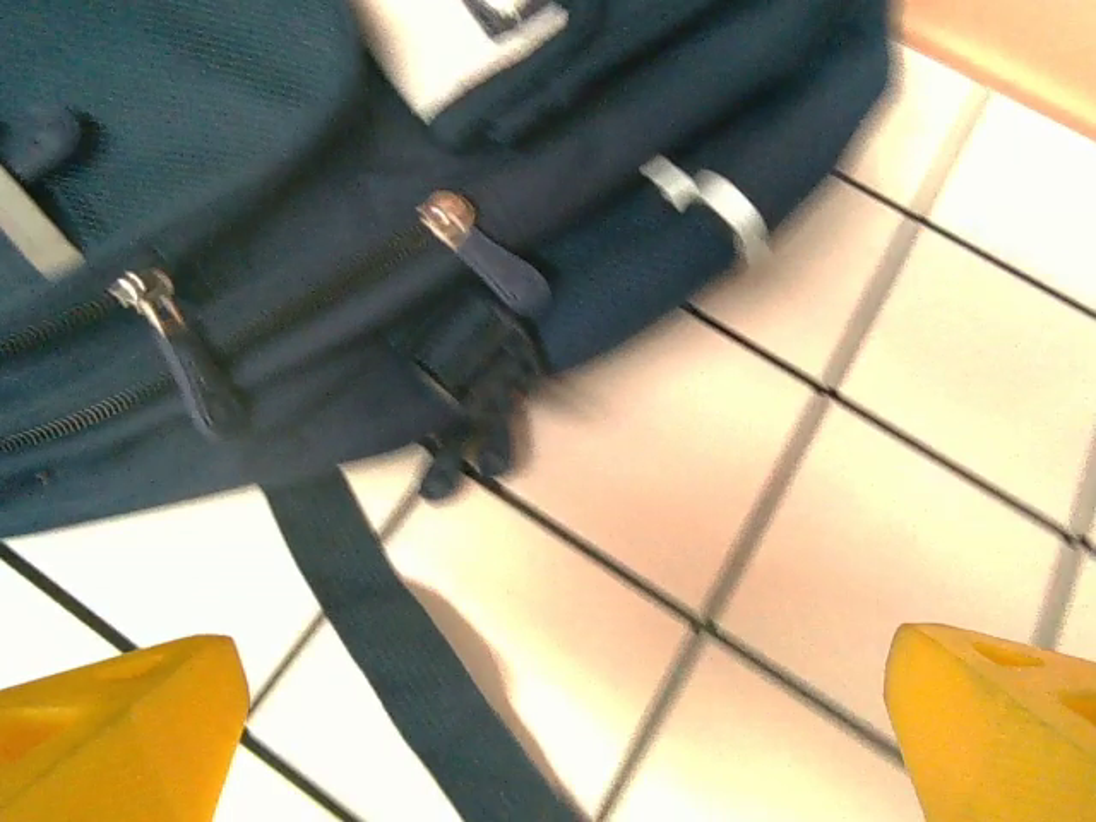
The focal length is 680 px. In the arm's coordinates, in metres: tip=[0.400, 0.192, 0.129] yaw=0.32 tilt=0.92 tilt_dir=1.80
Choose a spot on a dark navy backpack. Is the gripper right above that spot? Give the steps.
Dark navy backpack: pixel (223, 101)
Spot straight below the gripper: (513, 710)
Error right in the image ≈ -0.079 m
Error up in the image ≈ 0.134 m
Image right, in the arm's axes = (cos(yaw), sin(yaw)) = (cos(0.32), sin(0.32)) = (0.949, 0.315)
Image up, in the arm's axes = (-sin(yaw), cos(yaw)) = (-0.315, 0.949)
Move = error right * image right + error up * image up = -0.079 * (0.949, 0.315) + 0.134 * (-0.315, 0.949) = (-0.117, 0.102) m
Target = tip + move = (0.400, 0.192) + (-0.117, 0.102) = (0.283, 0.294) m
Length of the move = sqrt((-0.117)^2 + 0.102^2) = 0.155 m
Lined up (within 0.02 m)? 0.155 >= 0.02, so no
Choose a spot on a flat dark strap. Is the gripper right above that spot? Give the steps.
Flat dark strap: pixel (377, 634)
Spot straight below the gripper: (513, 710)
Error right in the image ≈ -0.041 m
Error up in the image ≈ 0.021 m
Image right, in the arm's axes = (cos(yaw), sin(yaw)) = (cos(0.32), sin(0.32)) = (0.949, 0.315)
Image up, in the arm's axes = (-sin(yaw), cos(yaw)) = (-0.315, 0.949)
Move = error right * image right + error up * image up = -0.041 * (0.949, 0.315) + 0.021 * (-0.315, 0.949) = (-0.046, 0.007) m
Target = tip + move = (0.400, 0.192) + (-0.046, 0.007) = (0.354, 0.199) m
Length of the move = sqrt((-0.046)^2 + 0.007^2) = 0.047 m
Lined up (within 0.02 m)? 0.047 >= 0.02, so no
